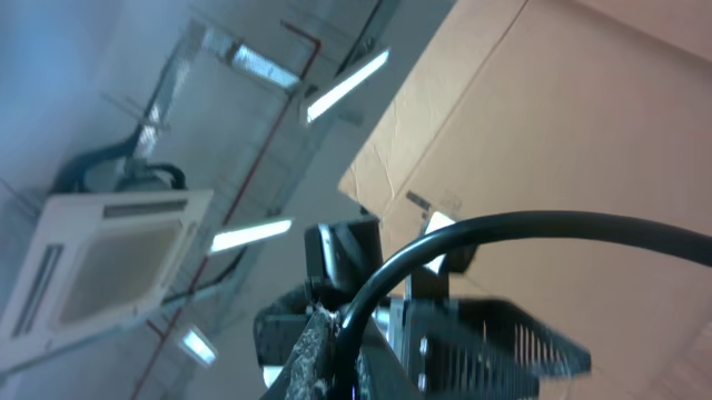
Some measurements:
Checking: how far is the cardboard box at (556, 133) from my camera right now? -> approximately 31.8 inches
Looking at this photo, what's the depth of point (652, 68)? -> approximately 29.7 inches
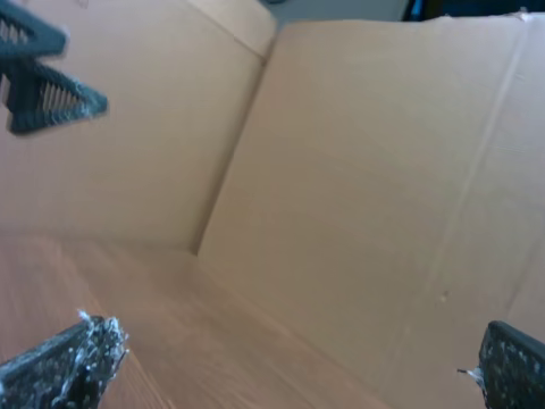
Checking: how far is the cardboard wall at (397, 169) from my camera right now? -> approximately 29.3 inches
Looking at this photo, what's the depth of point (326, 308)? -> approximately 31.5 inches
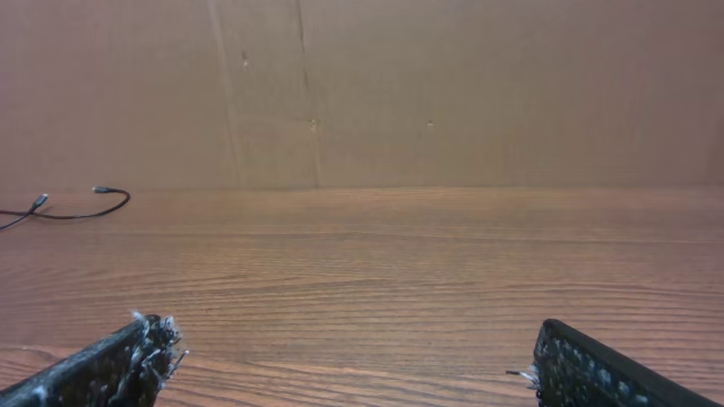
Checking: how far is point (238, 245) from my camera right now? -> approximately 19.6 inches
Looking at this photo, what's the depth of point (319, 322)? -> approximately 14.1 inches
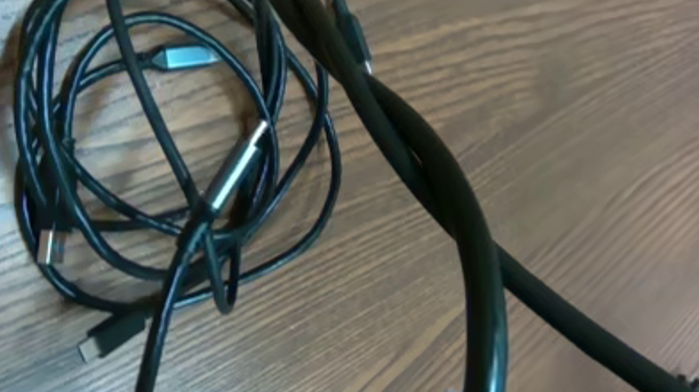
Checking: how far is the coil at (70, 171) from my camera right now? -> approximately 8.3 inches
Looking at this photo, what's the depth of point (107, 22)? -> approximately 9.0 inches
